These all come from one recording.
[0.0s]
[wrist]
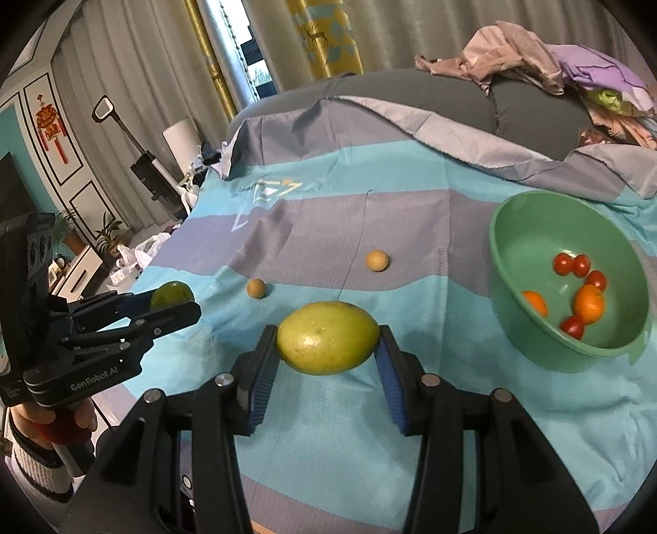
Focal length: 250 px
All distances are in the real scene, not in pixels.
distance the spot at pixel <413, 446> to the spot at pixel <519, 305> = 12.7 cm
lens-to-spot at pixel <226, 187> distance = 62.3 cm
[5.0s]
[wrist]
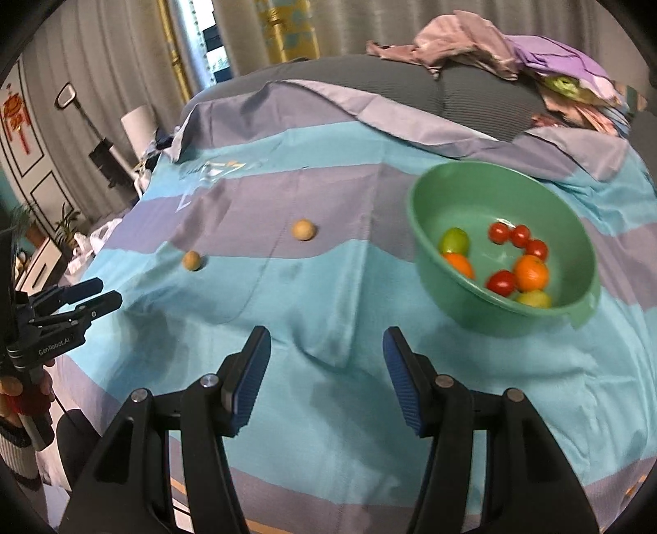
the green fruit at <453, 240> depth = 23.3 cm
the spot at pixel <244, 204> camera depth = 38.7 cm
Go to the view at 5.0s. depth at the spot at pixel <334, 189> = 34.7 cm
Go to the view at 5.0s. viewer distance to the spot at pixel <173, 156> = 57.4 cm
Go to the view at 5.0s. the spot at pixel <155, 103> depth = 86.5 cm
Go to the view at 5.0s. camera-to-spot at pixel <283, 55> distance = 71.6 cm
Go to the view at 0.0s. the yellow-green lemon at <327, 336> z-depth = 9.8 cm
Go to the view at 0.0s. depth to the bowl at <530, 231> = 23.4 cm
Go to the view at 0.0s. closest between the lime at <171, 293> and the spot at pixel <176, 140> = the lime at <171, 293>
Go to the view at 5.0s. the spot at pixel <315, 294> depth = 24.1 cm
